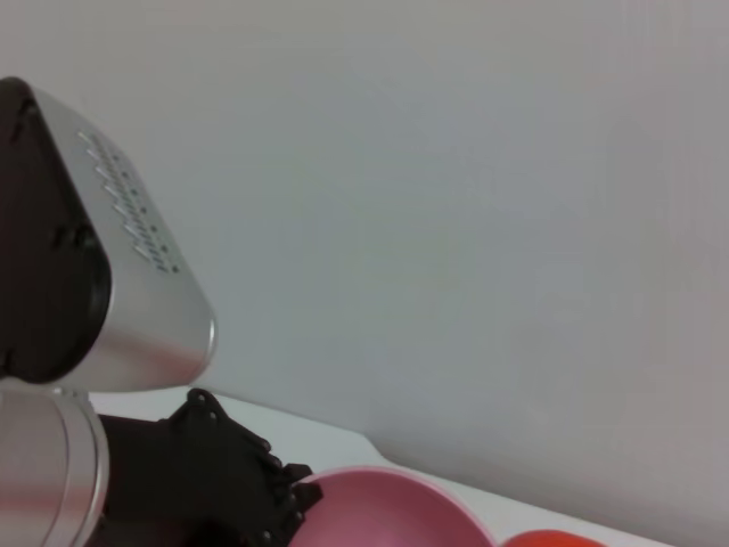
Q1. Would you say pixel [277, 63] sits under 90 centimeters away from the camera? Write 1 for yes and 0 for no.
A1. 1

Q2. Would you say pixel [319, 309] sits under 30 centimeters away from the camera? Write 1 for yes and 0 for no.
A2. 0

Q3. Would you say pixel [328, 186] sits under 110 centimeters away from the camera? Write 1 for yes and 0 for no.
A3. 1

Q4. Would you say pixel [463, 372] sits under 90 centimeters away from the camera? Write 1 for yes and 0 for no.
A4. 1

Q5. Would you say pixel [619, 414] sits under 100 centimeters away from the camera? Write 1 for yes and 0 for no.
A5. 1

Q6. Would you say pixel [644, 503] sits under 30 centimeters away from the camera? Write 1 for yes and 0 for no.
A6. 0

